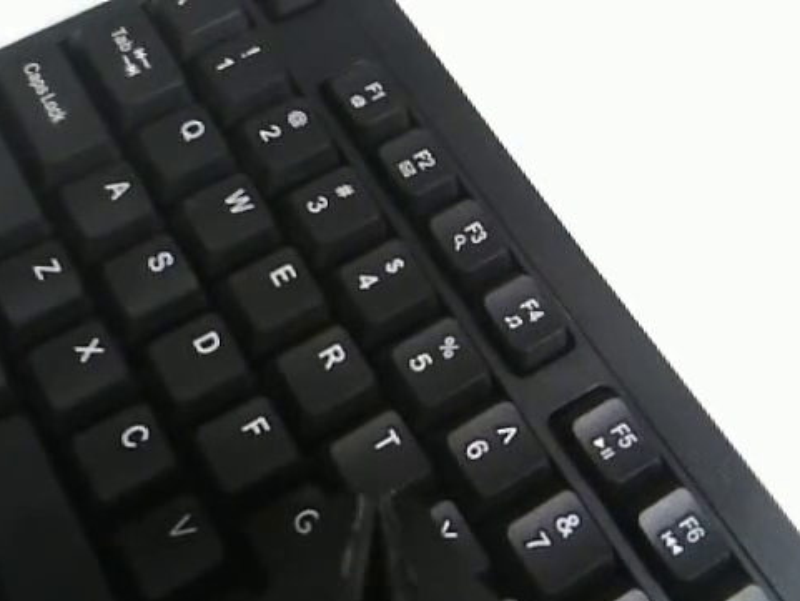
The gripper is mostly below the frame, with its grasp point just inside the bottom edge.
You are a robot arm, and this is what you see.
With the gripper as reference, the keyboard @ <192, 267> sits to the left.
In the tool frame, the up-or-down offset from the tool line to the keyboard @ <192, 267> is 4cm up.
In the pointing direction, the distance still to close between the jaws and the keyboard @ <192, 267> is 5cm.
